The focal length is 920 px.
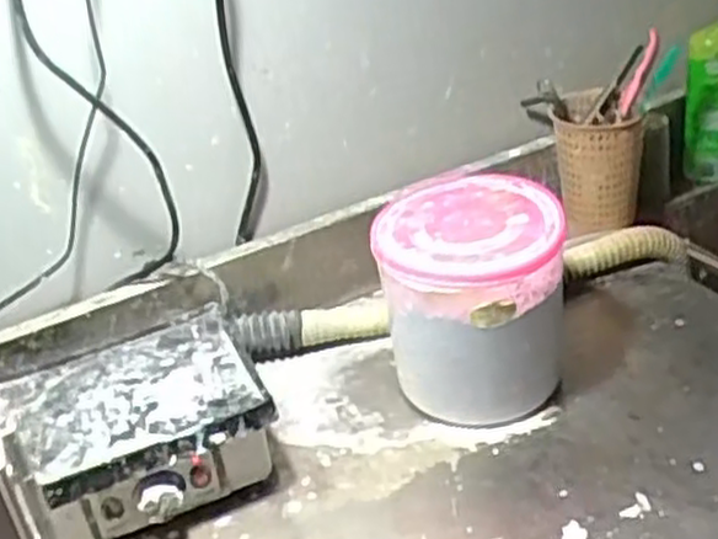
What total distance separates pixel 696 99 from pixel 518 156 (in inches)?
8.39

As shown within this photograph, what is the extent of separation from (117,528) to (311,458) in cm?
16.6

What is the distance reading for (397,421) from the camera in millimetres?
800

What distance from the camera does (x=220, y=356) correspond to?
0.766m

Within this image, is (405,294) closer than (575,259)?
Yes

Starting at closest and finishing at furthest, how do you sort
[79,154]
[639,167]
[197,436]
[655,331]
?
[197,436] < [79,154] < [655,331] < [639,167]

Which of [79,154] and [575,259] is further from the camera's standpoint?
[575,259]

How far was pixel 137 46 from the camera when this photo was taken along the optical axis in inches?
30.81

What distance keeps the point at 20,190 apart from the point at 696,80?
27.44 inches

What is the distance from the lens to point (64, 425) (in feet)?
2.332

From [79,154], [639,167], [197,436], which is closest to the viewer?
[197,436]

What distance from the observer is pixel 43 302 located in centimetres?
81.2

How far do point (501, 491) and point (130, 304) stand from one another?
1.240 ft

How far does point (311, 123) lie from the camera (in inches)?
35.19

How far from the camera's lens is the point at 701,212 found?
1.039m

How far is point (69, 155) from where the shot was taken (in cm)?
77.8

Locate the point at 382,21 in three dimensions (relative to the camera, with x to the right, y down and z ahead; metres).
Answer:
(0.023, -0.242, 0.890)

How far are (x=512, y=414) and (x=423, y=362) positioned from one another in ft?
0.300

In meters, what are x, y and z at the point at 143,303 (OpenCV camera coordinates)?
(-0.202, 0.032, 0.859)

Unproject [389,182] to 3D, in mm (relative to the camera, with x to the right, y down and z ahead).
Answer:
(34, -97, 1025)

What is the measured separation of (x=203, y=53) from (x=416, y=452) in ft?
1.261

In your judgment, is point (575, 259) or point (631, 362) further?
point (575, 259)

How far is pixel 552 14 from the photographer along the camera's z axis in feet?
3.476
